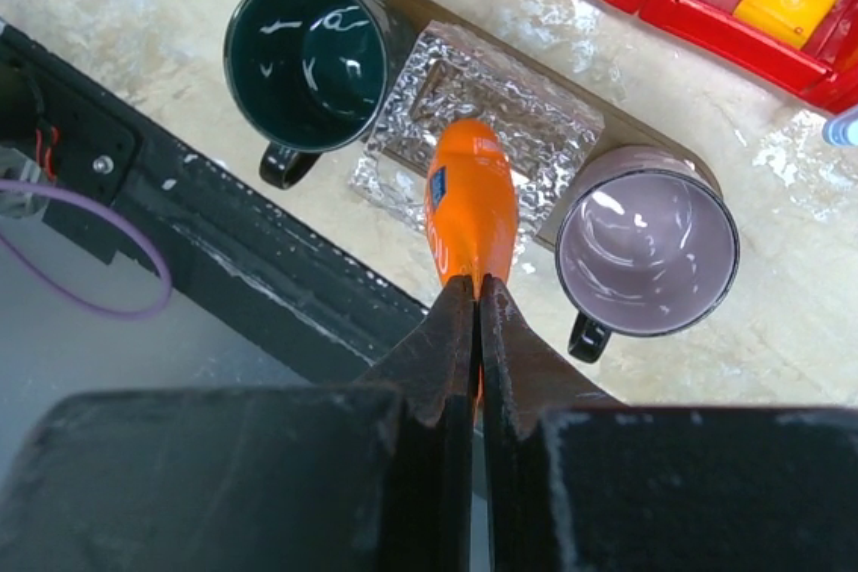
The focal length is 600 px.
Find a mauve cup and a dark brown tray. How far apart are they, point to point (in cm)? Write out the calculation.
Mauve cup: at (648, 235), depth: about 37.4 cm
Dark brown tray: at (621, 129), depth: about 36.5 cm
Difference in the image plane: about 6.8 cm
Depth difference = 37.4 - 36.5 = 0.9 cm
Total distance = sqrt(difference in the image plane^2 + depth difference^2) = sqrt(6.8^2 + 0.9^2) = 6.9 cm
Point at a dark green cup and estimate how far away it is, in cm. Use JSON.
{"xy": [315, 50], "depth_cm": 37.2}
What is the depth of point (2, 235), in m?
0.490
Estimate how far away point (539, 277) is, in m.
0.428
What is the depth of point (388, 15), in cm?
31.8
